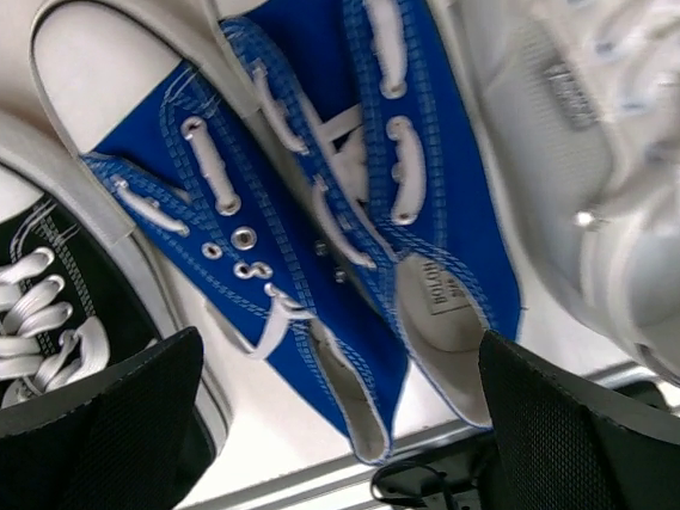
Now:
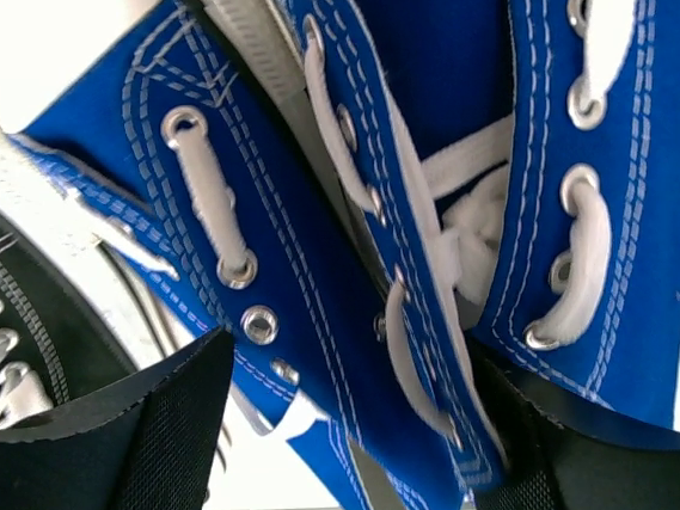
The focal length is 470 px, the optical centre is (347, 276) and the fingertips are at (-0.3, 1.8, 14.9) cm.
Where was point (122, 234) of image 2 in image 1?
[152, 209]
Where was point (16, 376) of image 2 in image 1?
[70, 340]
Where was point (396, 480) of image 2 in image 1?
[342, 342]
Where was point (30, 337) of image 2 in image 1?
[81, 308]
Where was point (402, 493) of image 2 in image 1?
[347, 354]
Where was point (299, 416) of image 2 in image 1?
[274, 329]
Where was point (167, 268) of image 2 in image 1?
[181, 227]
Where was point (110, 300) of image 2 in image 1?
[137, 275]
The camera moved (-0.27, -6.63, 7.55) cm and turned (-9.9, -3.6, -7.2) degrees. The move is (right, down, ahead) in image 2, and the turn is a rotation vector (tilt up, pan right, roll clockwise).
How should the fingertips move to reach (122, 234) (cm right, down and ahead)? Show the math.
Same point in image 1: (152, 209)
Lens distortion: small
Without the rotation = (152, 209) rotated by (9.9, 3.6, 7.2) degrees = (193, 103)
Shift in y = 103 - 234 = -131 px
Pixels from centre = 103 - 276 = -173 px
Depth = (focal length × move down - pixels from centre × move ahead) / shift = (470 × (-6.63) - (-173) × 7.55) / (-131) = (-3116.1 - (-1306.15)) / (-131) = -1809.95 / (-131) = 13.8 cm
Right of the camera = (x - centre x) × depth / focal length = (122 - 347) × 13.8 / 470 = -6.6 cm
Down from the camera = (y - centre y) × depth / focal length = (234 - 276) × 13.8 / 470 = -1.2 cm
From the fingertips = (right, down, depth) - fingertips = (-6.6, -1.2, 13.8) - (-0.3, 1.8, 14.9) = (-6.3, -3.0, -1.1) cm
Would the fingertips close on that exact spot? no
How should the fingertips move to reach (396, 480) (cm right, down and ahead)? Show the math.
Same point in image 1: (342, 342)
Lens distortion: small
Without the rotation = (342, 342) rotated by (9.9, 3.6, 7.2) degrees = (368, 261)
Shift in y = 261 - 480 = -219 px
Pixels from centre = 261 - 276 = -15 px
Depth = (focal length × move down - pixels from centre × move ahead) / shift = (470 × (-6.63) - (-15) × 7.55) / (-219) = (-3116.1 - (-113.25)) / (-219) = -3002.85 / (-219) = 13.7 cm
Right of the camera = (x - centre x) × depth / focal length = (396 - 347) × 13.7 / 470 = 1.4 cm
Down from the camera = (y - centre y) × depth / focal length = (480 - 276) × 13.7 / 470 = 5.9 cm
From the fingertips = (right, down, depth) - fingertips = (1.4, 5.9, 13.7) - (-0.3, 1.8, 14.9) = (1.7, 4.1, -1.2) cm
Would the fingertips close on that exact spot? maybe
